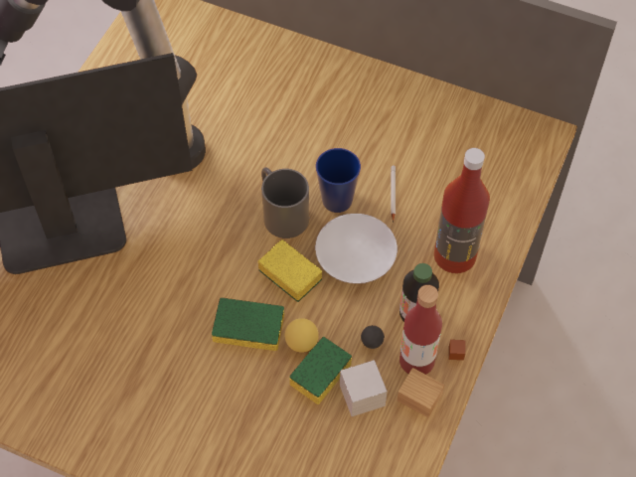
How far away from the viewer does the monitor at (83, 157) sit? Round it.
1.9 metres
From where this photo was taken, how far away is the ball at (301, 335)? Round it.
1.9 metres
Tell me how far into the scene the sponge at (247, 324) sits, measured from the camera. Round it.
1.9 metres
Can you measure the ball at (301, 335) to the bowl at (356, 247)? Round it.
0.2 metres
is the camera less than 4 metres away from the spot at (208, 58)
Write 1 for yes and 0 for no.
1
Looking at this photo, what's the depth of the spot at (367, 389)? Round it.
1.9 metres
